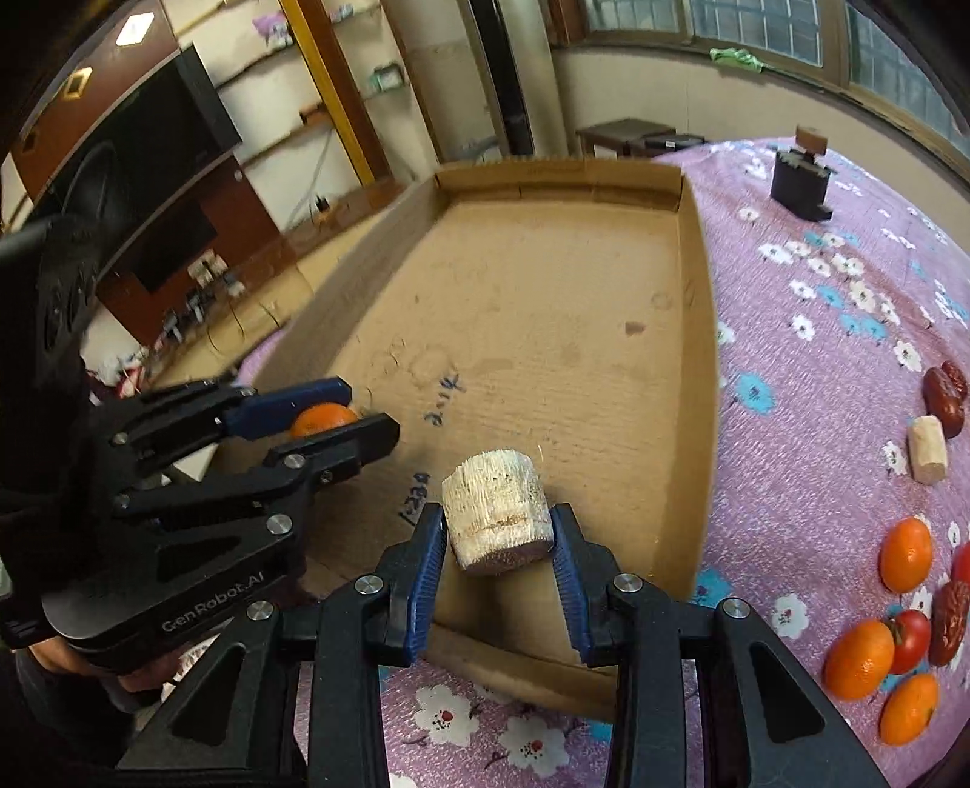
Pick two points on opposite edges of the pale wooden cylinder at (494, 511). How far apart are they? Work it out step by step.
Physical size: about 3.0 cm
Opposite edges: (448, 526), (544, 496)
Size in pixels = sqrt((544 - 448)^2 + (526 - 496)^2) = 101 px
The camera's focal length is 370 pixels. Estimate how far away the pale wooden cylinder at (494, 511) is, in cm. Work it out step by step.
Depth = focal length * physical size / size in pixels = 370 * 3.0 / 101 = 11.0 cm
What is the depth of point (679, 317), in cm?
17.5
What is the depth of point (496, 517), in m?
0.100
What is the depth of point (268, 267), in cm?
137.3
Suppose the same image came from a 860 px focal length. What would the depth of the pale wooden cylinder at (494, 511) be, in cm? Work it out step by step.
Depth = focal length * physical size / size in pixels = 860 * 3.0 / 101 = 25.5 cm
